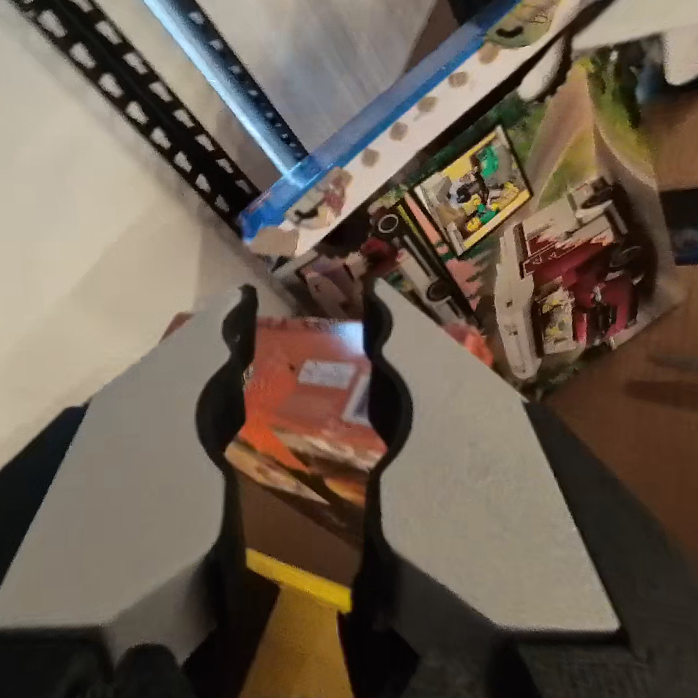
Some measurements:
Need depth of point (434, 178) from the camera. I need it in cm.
Its depth is about 31.3 centimetres.

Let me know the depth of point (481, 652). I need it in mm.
65 millimetres, roughly.

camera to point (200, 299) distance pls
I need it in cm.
Roughly 59.6 centimetres.

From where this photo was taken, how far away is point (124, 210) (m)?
Roughly 0.520 metres from the viewpoint.

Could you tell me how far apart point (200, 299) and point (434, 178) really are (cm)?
My estimate is 34.8 centimetres.

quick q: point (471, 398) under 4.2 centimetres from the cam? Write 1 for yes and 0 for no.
0

